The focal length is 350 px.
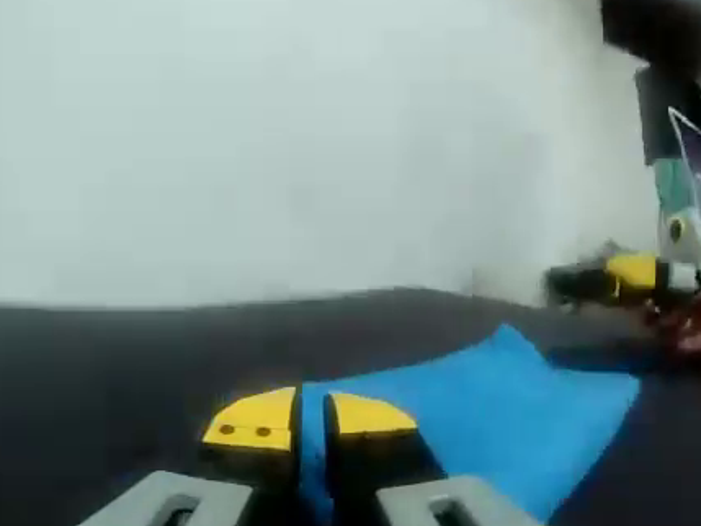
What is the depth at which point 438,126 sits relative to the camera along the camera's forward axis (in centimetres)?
78.5

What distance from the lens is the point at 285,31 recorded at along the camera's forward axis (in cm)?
55.2

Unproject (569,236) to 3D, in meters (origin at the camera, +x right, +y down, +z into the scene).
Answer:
(0.938, -0.096, 1.259)

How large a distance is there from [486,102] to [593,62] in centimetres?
142.6

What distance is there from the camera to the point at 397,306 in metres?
0.572

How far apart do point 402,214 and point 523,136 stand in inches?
24.15

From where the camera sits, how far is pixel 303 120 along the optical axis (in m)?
0.601

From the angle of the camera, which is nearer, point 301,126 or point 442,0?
point 301,126

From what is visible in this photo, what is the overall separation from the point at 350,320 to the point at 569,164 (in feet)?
4.225

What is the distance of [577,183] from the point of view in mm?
1279

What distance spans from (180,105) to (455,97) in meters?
0.674

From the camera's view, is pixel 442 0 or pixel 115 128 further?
pixel 442 0

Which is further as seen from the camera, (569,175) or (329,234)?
(569,175)

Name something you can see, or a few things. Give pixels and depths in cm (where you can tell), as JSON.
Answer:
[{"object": "dark table", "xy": [5, 384]}, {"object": "plain white wall", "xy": [250, 90], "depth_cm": 53.9}, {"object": "blue cloth", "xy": [512, 409]}]

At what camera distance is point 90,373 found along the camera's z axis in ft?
0.749

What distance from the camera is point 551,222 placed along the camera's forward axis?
115.0cm

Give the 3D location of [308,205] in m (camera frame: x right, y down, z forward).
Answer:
(-0.078, -0.107, 0.629)

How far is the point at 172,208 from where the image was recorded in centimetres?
49.9
